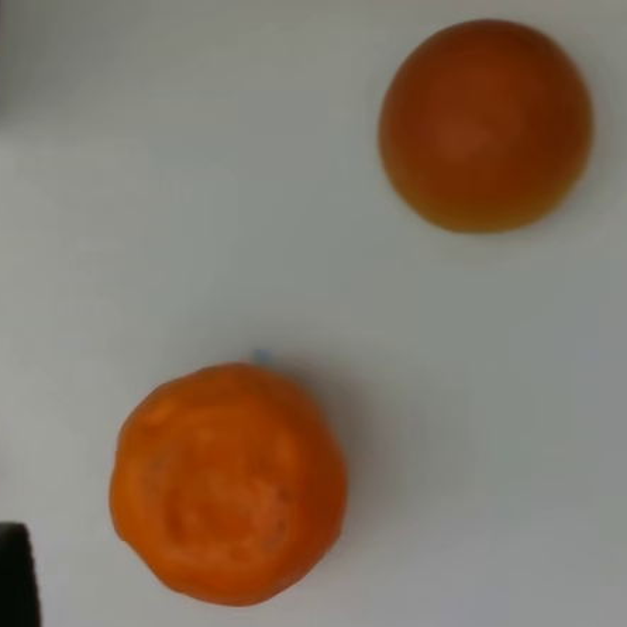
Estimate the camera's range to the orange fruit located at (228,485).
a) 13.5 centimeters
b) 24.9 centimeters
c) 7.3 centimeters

b

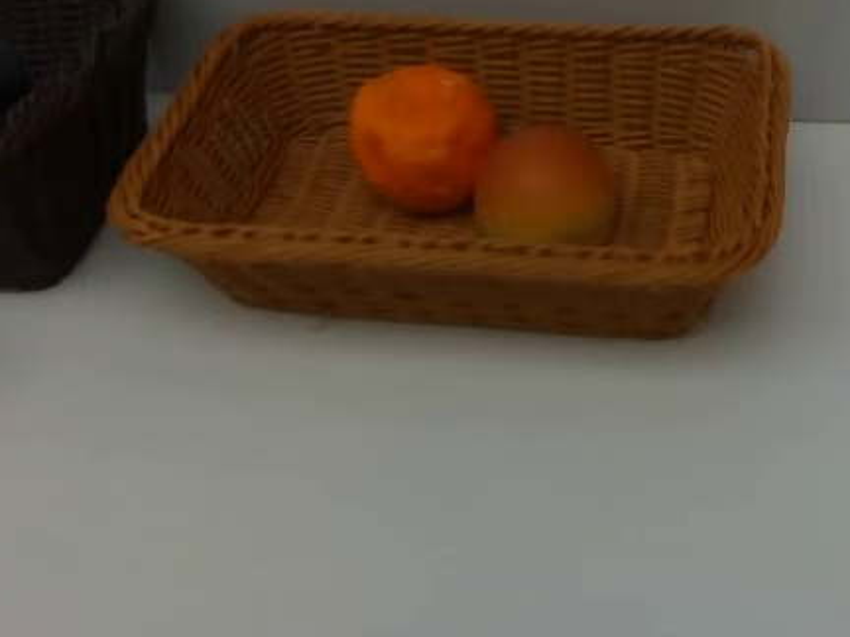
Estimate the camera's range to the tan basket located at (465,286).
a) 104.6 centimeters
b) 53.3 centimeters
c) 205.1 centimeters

b

